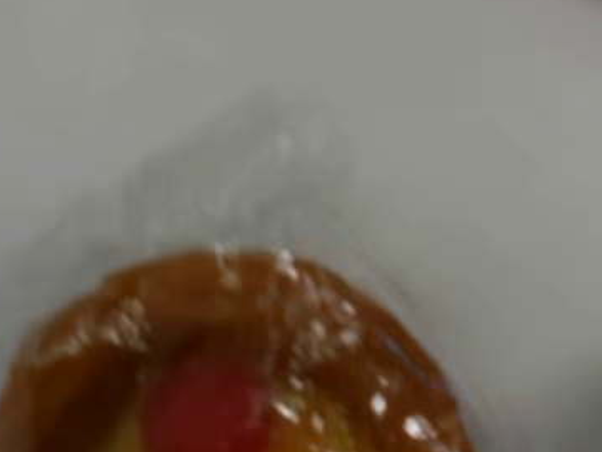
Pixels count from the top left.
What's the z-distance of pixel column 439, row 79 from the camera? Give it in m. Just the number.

0.143

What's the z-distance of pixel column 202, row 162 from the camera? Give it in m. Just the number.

0.152

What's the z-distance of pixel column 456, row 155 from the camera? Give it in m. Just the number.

0.141

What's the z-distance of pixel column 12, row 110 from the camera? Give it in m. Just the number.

0.159

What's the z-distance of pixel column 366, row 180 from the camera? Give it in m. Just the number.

0.145

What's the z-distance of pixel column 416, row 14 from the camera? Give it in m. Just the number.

0.145

